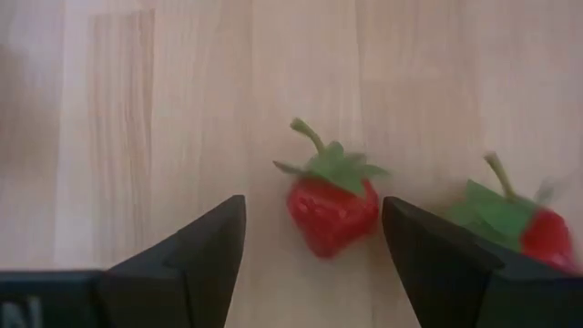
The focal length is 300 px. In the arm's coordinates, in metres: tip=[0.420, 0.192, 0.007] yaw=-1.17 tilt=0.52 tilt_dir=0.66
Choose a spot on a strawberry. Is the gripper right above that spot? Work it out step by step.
Strawberry: pixel (332, 197)
Spot straight below the gripper: (319, 213)
Offset right in the image ~ 0.005 m
Offset up in the image ~ 0.006 m
Image right, in the arm's axes = (cos(yaw), sin(yaw)) = (cos(-1.17), sin(-1.17)) = (0.390, -0.921)
Image up, in the arm's axes = (-sin(yaw), cos(yaw)) = (0.921, 0.390)
Move = offset right * image right + offset up * image up = 0.005 * (0.390, -0.921) + 0.006 * (0.921, 0.390) = (0.007, -0.002) m
New position = tip + move = (0.420, 0.192) + (0.007, -0.002) = (0.427, 0.190) m
Distance to move = sqrt(0.007**2 + (-0.002)**2) = 0.007 m
Lined up (within 0.02 m)? 0.007 < 0.02, so yes
